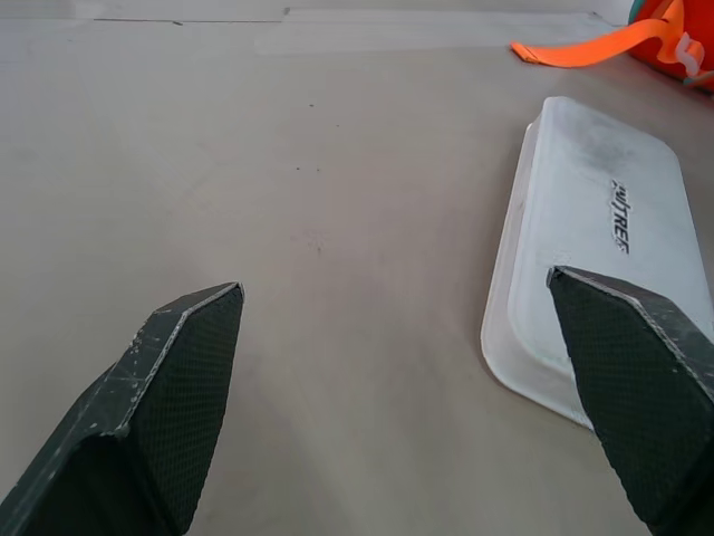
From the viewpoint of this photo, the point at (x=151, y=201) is 166 mm away.
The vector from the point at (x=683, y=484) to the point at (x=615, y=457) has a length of 15 mm.
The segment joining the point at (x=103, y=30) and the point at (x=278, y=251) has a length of 174 mm.
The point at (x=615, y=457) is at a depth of 75 mm.
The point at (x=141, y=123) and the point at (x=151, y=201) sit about 50 mm from each other.
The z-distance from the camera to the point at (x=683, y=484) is 60 mm.
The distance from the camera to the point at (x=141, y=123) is 193 mm.
